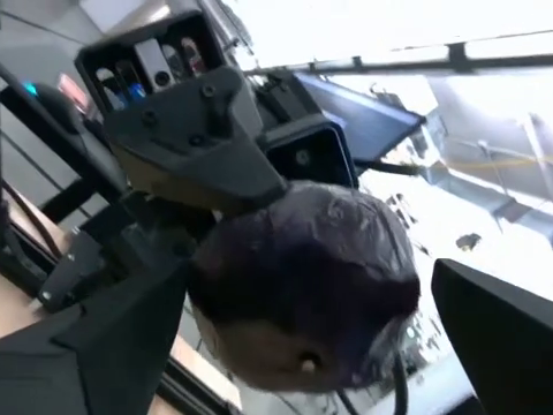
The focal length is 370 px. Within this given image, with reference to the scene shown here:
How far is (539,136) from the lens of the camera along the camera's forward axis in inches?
139.81

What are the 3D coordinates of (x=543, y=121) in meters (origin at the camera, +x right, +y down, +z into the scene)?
(2.451, -0.789, 3.413)

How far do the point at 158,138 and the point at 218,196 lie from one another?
4.4 cm

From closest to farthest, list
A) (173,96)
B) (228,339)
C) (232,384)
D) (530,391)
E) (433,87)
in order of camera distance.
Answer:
(530,391), (228,339), (173,96), (232,384), (433,87)

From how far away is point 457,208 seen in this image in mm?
4424

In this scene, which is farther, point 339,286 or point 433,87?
point 433,87

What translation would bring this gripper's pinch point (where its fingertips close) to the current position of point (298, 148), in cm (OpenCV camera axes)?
(0.2, -5.1, 9.6)

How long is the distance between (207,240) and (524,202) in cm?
489.3

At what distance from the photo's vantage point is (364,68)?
367.4cm

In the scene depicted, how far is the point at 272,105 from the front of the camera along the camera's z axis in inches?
10.11

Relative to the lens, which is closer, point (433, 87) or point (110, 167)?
point (110, 167)

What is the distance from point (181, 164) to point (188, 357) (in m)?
0.662

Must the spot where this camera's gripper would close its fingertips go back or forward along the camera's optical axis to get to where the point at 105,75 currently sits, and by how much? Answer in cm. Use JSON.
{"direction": "forward", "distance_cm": 5.0}

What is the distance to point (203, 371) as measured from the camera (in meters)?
0.712

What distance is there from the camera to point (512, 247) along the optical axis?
408.2 cm

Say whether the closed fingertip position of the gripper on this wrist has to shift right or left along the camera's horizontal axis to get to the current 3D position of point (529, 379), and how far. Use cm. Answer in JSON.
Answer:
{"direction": "right", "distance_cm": 3.8}

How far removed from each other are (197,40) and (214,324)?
12.8cm

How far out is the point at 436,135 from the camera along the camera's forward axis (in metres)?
4.668

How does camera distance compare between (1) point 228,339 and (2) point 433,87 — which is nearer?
(1) point 228,339

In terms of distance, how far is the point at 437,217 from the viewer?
15.020 ft

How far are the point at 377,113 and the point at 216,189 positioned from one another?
0.901m

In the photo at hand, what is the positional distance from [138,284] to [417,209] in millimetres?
5001

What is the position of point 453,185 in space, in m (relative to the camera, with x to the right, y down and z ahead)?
(2.172, -0.275, 4.583)

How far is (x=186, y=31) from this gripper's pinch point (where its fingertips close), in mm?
123

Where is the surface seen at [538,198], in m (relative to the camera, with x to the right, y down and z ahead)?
(2.843, -0.093, 4.027)

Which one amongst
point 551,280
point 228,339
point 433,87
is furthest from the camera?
point 433,87

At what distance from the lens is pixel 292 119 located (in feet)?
0.816
